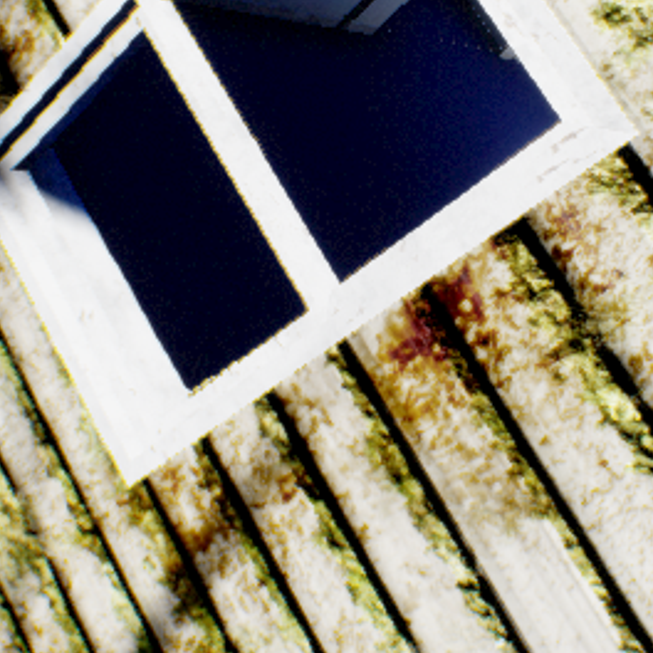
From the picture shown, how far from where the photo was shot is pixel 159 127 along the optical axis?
184 inches

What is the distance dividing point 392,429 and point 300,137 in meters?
4.29

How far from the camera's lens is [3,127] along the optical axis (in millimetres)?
2232

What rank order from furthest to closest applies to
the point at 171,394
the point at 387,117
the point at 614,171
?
the point at 387,117 → the point at 171,394 → the point at 614,171

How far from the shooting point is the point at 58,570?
8.26 feet

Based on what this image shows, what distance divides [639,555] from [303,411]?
0.78 m

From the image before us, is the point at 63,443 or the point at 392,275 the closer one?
the point at 392,275

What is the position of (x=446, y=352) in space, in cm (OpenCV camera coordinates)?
(26, 4, 167)

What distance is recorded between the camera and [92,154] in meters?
4.18

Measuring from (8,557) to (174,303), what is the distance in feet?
5.52

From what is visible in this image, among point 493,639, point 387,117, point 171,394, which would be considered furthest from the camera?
point 387,117

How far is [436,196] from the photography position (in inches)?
271

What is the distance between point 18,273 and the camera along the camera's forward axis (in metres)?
2.35

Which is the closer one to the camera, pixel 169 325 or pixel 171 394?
pixel 171 394

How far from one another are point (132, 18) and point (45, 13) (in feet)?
0.89

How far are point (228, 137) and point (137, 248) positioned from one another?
2367 millimetres

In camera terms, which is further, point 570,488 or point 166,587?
point 166,587

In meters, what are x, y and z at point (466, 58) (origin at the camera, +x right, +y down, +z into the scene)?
(1.80, -3.47, 9.64)

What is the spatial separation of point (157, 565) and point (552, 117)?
1038cm

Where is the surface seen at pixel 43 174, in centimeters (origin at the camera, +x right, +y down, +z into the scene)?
(-86, -48, 249)

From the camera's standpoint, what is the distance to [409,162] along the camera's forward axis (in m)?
6.85

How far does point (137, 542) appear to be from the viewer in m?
2.31

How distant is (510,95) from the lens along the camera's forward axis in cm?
1021
